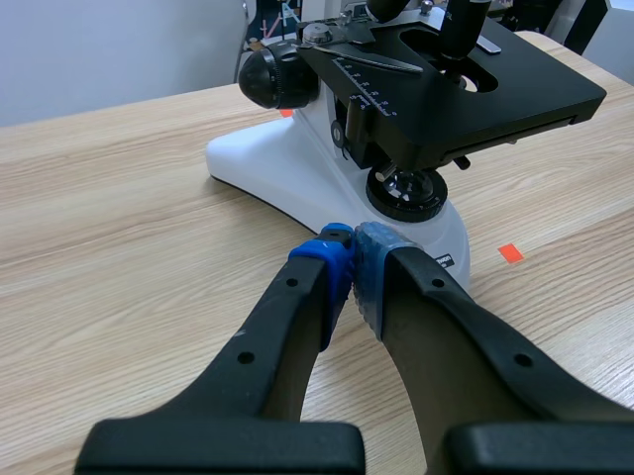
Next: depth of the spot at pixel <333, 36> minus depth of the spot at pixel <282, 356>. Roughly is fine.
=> ~185 mm
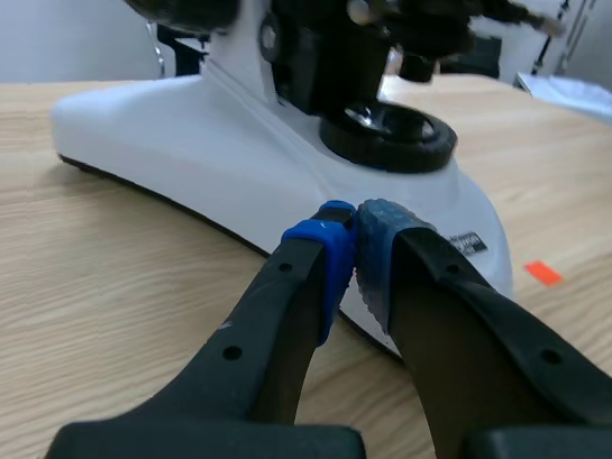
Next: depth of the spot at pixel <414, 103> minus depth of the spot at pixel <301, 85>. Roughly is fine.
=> ~316 mm
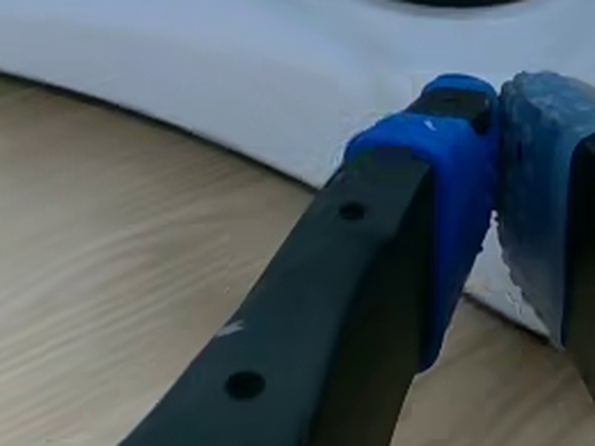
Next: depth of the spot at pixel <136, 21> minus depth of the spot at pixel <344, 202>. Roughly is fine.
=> ~169 mm
